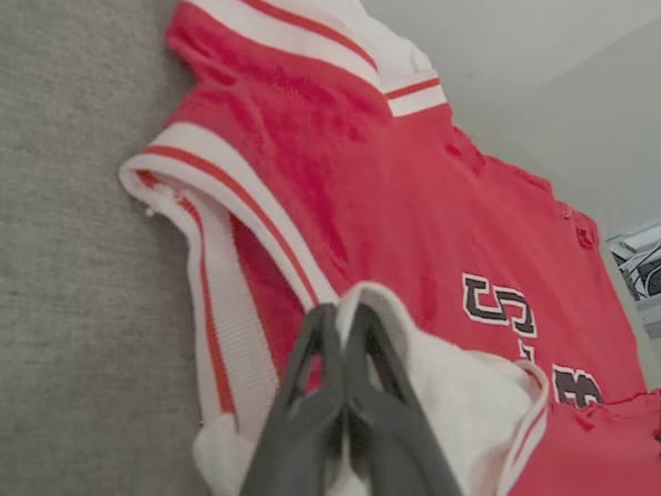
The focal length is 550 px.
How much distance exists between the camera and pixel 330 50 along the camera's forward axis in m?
0.212

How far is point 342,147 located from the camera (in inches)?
8.11

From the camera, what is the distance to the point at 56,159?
0.141 m

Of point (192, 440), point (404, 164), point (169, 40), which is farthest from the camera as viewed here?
point (404, 164)

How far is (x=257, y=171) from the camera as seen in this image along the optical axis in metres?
0.174

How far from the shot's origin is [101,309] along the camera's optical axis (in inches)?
5.22

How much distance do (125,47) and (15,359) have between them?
0.105m

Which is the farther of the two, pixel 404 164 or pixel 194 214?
pixel 404 164

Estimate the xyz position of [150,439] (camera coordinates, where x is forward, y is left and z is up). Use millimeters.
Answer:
(128, 41, -44)

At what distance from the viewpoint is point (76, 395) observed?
12.1 cm

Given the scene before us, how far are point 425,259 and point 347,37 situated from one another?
96mm

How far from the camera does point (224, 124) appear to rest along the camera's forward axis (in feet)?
0.581

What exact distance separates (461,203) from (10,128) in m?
0.212

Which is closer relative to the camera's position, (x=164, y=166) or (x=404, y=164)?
(x=164, y=166)

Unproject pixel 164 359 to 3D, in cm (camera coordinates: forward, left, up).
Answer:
(13.8, 4.1, -2.7)

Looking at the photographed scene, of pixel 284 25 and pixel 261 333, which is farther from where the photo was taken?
pixel 284 25

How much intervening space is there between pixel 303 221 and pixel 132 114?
0.062 m

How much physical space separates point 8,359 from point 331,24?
0.164 m

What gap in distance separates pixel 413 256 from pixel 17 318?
5.71 inches

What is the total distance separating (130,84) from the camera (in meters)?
0.169

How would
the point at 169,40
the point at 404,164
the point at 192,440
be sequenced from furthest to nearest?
the point at 404,164 → the point at 169,40 → the point at 192,440

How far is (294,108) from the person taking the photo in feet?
0.659

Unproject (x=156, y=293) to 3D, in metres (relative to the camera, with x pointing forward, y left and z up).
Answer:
(0.144, 0.045, -0.012)
